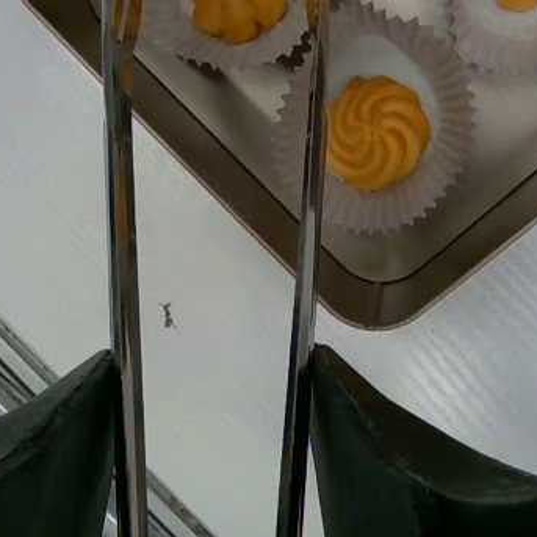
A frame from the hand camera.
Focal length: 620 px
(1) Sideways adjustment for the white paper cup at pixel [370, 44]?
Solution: right by 2.1 inches
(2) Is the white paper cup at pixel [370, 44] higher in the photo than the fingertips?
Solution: yes
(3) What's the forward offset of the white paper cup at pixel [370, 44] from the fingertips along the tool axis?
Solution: about 5.0 inches
